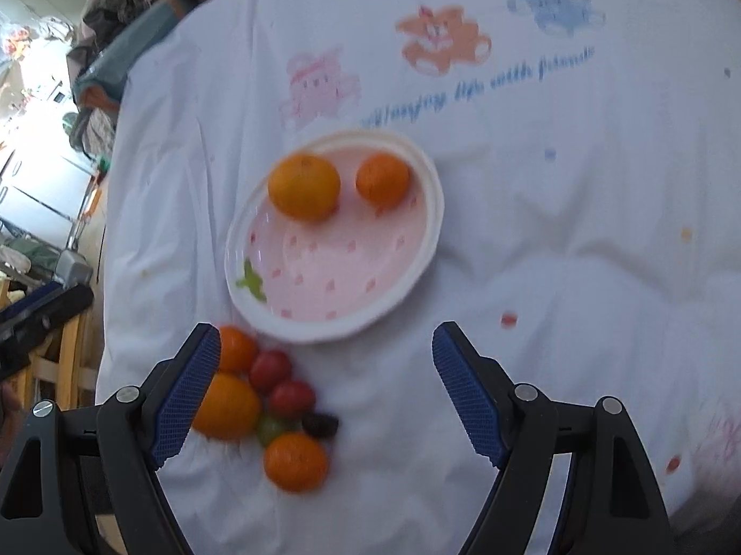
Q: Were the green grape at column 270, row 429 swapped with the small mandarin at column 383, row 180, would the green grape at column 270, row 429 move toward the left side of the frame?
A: no
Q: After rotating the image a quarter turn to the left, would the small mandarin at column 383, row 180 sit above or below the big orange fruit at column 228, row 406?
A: above
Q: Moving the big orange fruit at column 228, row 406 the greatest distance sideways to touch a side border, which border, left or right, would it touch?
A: right
